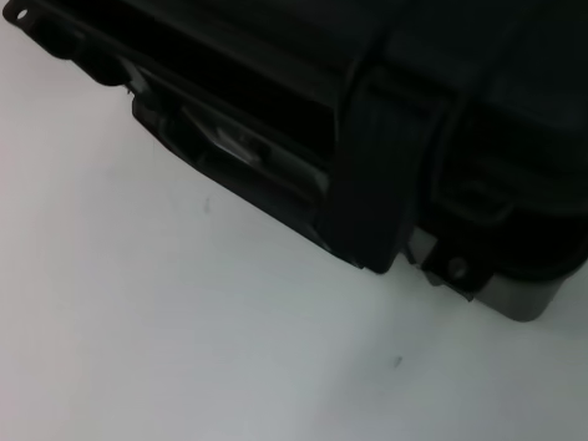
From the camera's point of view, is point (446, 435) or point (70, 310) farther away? point (70, 310)
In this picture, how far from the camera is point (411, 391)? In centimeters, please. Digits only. 31.7
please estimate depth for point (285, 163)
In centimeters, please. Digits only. 28.5
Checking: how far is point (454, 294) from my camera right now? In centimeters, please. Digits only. 32.5
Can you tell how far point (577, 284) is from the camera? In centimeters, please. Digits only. 31.6
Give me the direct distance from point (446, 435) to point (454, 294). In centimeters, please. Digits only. 5.7
